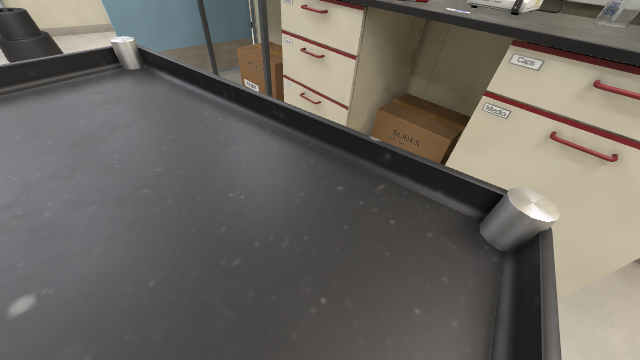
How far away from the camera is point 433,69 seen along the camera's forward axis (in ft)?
4.68

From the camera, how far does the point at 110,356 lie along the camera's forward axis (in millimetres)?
94

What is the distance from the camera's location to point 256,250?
13.1 centimetres

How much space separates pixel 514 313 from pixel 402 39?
1.44 metres

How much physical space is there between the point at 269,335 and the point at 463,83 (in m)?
1.61

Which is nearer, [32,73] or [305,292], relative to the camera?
[305,292]

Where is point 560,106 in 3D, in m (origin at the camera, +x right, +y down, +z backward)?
(0.679, -0.207, -0.683)

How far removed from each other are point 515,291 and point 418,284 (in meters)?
0.05

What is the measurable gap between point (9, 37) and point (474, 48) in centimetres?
380.1

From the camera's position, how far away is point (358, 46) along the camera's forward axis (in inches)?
41.72

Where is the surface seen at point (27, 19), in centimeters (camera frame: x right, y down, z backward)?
(-270.6, -148.5, -224.0)

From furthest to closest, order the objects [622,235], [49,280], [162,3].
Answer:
[162,3], [622,235], [49,280]

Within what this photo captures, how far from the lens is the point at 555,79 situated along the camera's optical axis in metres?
0.67

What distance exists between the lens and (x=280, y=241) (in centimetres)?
13.6

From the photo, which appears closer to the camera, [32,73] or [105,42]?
[32,73]

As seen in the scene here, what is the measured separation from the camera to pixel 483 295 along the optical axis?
121mm

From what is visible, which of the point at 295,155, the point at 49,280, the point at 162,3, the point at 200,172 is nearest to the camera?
the point at 49,280

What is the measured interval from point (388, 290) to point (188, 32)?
8.745 ft

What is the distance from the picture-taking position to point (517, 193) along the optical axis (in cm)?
13.4

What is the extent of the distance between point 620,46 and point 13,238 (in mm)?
1021

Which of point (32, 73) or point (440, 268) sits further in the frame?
point (32, 73)

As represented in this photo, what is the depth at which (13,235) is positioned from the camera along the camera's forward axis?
12.7 centimetres

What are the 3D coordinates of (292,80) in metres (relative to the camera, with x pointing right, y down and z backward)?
(-0.168, -0.608, -1.479)
